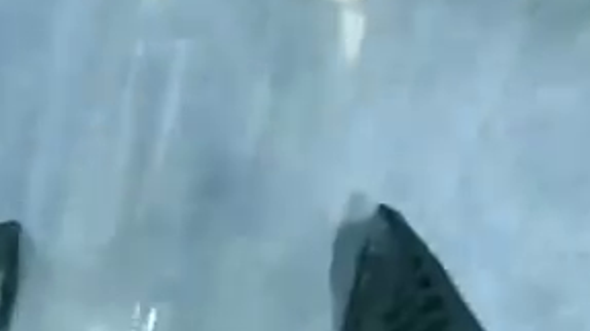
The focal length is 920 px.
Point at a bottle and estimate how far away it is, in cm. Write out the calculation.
Position in the image: (188, 186)
Edge pixels: (52, 83), (344, 129)
Size in pixels = √((344 − 52)² + (129 − 83)²) = 296 px
Real size ≈ 4.0 cm
Depth = focal length × real size / size in pixels = 920 × 4.0 / 296 = 12.4 cm
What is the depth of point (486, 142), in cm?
12.4
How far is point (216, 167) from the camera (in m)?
0.123
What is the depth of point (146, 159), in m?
0.124
